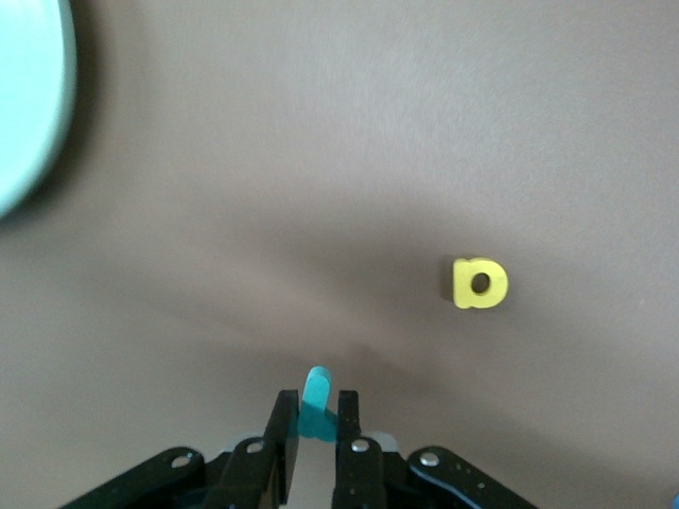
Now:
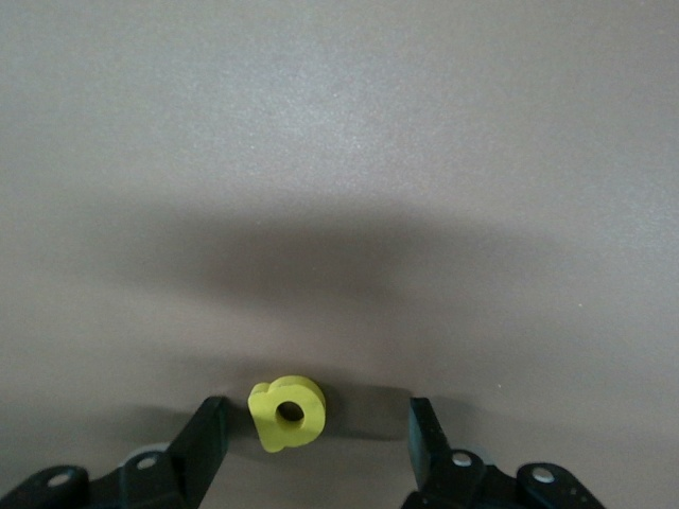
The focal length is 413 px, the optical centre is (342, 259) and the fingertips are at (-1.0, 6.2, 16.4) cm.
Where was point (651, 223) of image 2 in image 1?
out of view
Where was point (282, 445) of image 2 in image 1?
[469, 305]
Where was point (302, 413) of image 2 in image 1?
[490, 285]
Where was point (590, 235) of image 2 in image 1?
out of view
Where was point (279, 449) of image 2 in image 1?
[467, 307]
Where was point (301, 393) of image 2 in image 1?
[493, 269]
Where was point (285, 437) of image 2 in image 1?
[473, 300]
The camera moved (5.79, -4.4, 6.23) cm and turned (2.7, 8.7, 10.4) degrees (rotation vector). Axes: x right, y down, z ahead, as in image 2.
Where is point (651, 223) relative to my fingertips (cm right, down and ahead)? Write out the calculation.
Same point in image 1: out of view, so can't triangulate
Depth by eye ≈ 14.8 cm
Right of the camera = (x - centre x) × depth / focal length = (651 - 342) × 14.8 / 413 = 11.1 cm
Down from the camera = (y - centre y) × depth / focal length = (223 - 259) × 14.8 / 413 = -1.3 cm
From the fingertips = (right, down, depth) - fingertips = (11.1, -1.3, 14.8) - (-1.0, 6.2, 16.4) = (12.1, -7.5, -1.6) cm
Between the fingers? no
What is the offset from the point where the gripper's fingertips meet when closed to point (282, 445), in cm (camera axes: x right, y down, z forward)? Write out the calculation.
Same point in image 1: (469, 305)
Lens distortion: small
Without the rotation = (469, 305) rotated by (-2.7, -8.7, -10.4) degrees = (411, 305)
Disparity in y = 305 - 445 = -140 px
Pixels from centre = 305 - 259 = 46 px
Depth = (focal length × move down - pixels from centre × move ahead) / disparity = (413 × (-4.4) - 46 × 6.23) / (-140) = (-1817.2 - 286.58) / (-140) = -2103.78 / (-140) = 15.0 cm
Right of the camera = (x - centre x) × depth / focal length = (282 - 342) × 15.0 / 413 = -2.2 cm
Down from the camera = (y - centre y) × depth / focal length = (445 - 259) × 15.0 / 413 = 6.8 cm
From the fingertips = (right, down, depth) - fingertips = (-2.2, 6.8, 15.0) - (-1.0, 6.2, 16.4) = (-1.2, 0.6, -1.4) cm
Between the fingers? yes
